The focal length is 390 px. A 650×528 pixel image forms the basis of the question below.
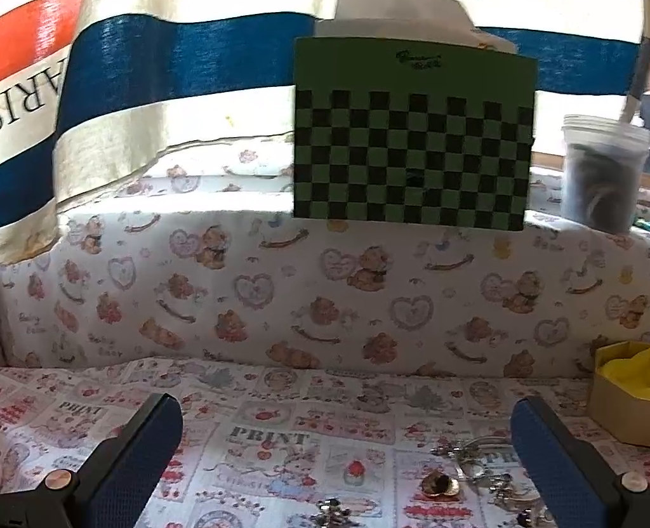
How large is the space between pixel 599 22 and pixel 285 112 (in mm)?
308

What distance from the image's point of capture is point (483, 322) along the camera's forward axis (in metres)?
0.311

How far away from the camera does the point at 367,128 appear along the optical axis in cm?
25.5

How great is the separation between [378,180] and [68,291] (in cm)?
33.0

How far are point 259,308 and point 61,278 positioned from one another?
228 millimetres

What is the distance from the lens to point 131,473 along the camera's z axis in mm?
72

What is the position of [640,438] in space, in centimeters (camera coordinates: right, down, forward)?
(23.9, 13.0, 20.1)

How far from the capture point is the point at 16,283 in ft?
1.164

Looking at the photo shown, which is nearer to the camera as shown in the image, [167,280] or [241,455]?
[241,455]

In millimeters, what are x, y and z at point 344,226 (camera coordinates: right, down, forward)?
(15, -29, 301)

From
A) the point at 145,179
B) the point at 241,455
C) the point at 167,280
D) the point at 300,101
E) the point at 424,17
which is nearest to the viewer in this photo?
the point at 241,455

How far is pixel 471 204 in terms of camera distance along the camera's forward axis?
26.3 cm

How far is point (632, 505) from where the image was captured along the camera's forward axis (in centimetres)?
4.7

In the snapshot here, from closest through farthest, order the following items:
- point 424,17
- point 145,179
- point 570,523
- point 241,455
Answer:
point 570,523 → point 241,455 → point 424,17 → point 145,179

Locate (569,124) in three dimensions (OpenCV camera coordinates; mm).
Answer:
(223, -133, 294)

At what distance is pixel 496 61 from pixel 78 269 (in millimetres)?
411

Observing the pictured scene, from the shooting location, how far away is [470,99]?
0.238 metres

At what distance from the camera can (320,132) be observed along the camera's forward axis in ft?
0.850

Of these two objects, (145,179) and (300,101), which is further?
(145,179)

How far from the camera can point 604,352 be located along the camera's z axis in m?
0.289

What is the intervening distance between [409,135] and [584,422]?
26.6 centimetres

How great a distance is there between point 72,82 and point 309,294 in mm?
241

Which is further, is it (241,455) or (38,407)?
(38,407)
